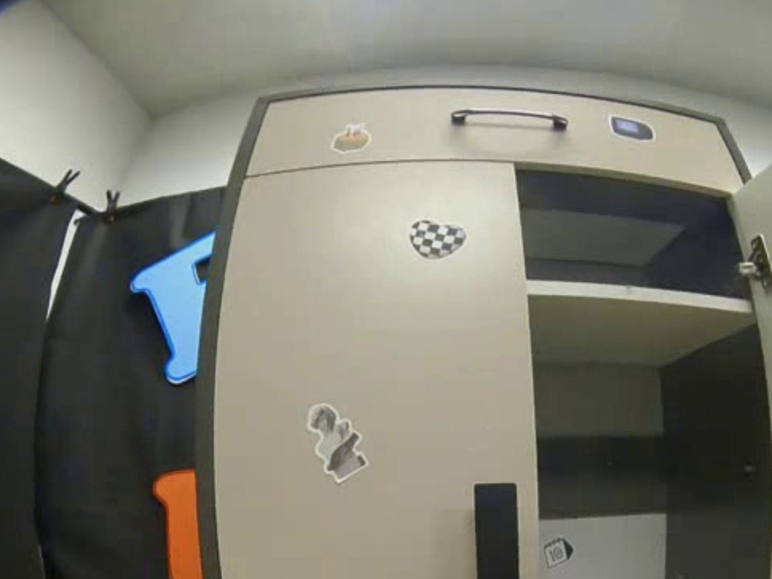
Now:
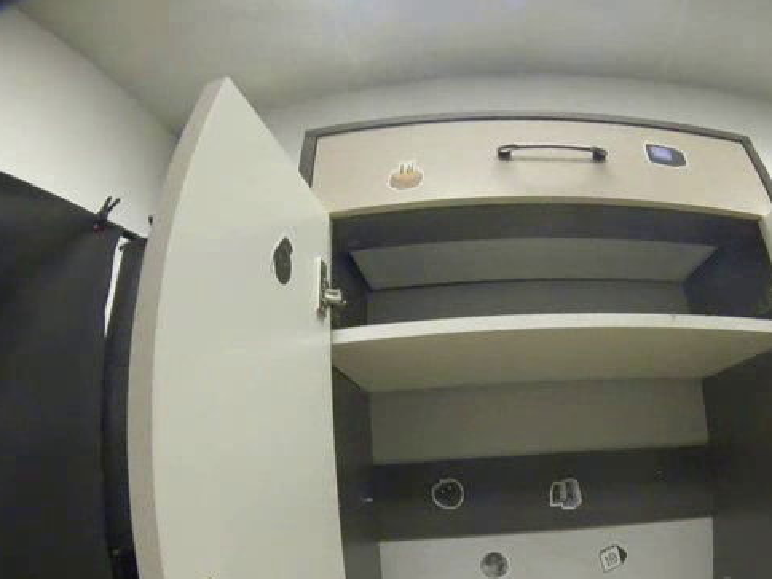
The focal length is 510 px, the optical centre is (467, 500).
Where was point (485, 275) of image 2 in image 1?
hidden
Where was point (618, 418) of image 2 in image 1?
[579, 410]
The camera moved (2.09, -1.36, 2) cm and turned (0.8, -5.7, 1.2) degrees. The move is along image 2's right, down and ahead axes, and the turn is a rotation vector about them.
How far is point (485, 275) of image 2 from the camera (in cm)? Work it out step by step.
Same point in image 1: hidden, so can't triangulate
Depth by eye ~ 62.1 cm
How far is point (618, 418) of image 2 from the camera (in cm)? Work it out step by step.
Same point in image 1: (579, 410)
Lens distortion: too large to triangulate
Depth by eye ~ 69.5 cm
